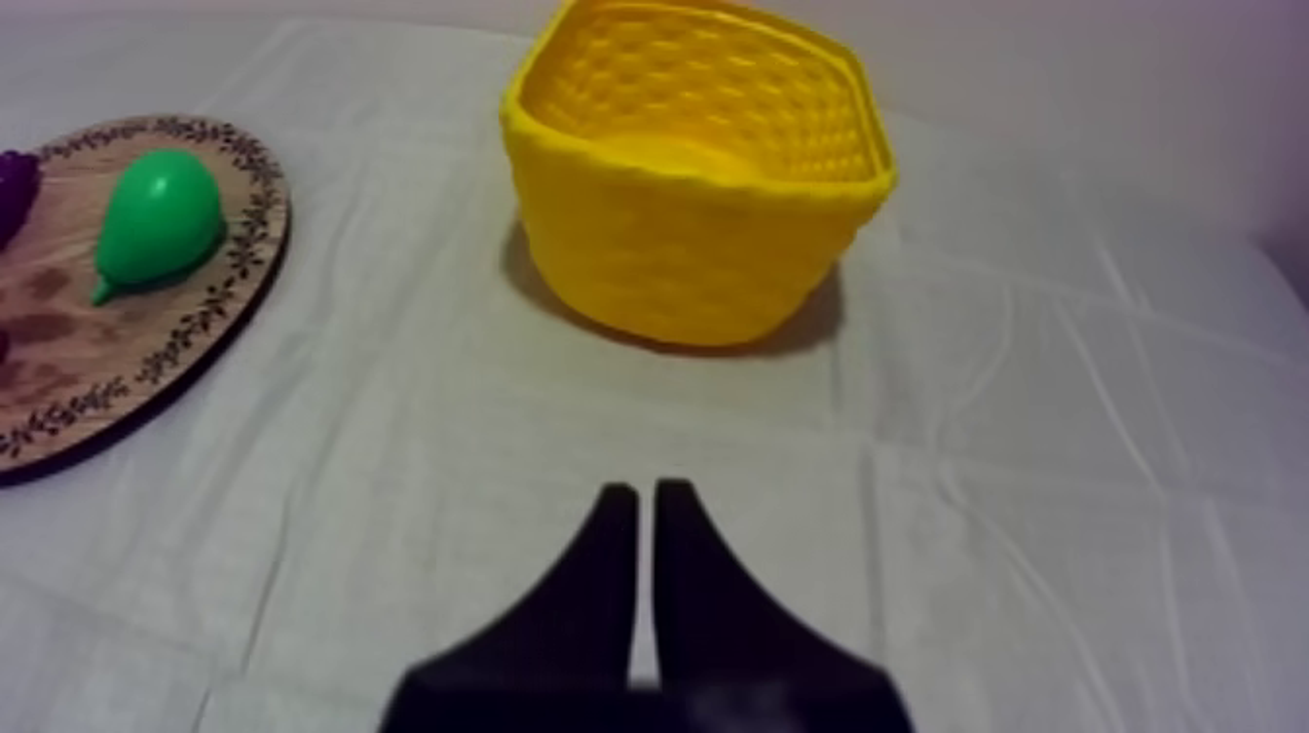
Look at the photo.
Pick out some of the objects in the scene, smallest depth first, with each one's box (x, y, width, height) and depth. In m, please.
1. round wooden board: [0, 115, 290, 370], 0.285 m
2. yellow basket: [501, 0, 395, 345], 0.295 m
3. green toy pear: [92, 150, 134, 156], 0.314 m

